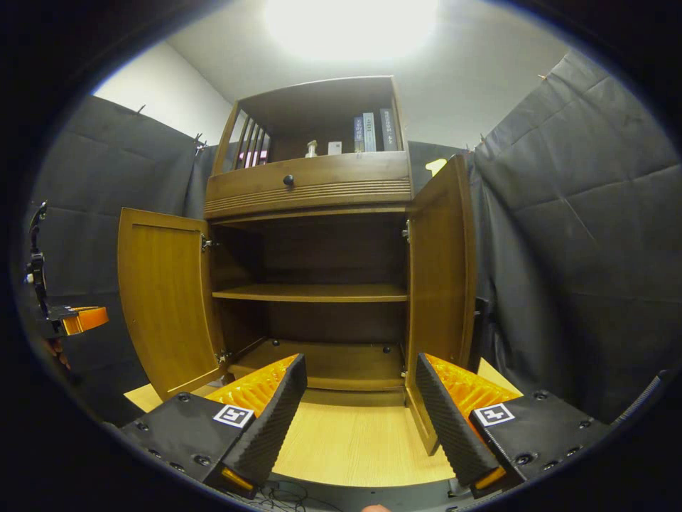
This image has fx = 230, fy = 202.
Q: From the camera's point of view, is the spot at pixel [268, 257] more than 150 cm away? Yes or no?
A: no
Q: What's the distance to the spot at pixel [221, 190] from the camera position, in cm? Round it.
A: approximately 56 cm
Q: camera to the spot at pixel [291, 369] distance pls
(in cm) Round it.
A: approximately 12 cm
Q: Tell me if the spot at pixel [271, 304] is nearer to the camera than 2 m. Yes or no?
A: yes
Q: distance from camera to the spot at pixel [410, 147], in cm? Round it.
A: approximately 138 cm
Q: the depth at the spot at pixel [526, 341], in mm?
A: approximately 708 mm
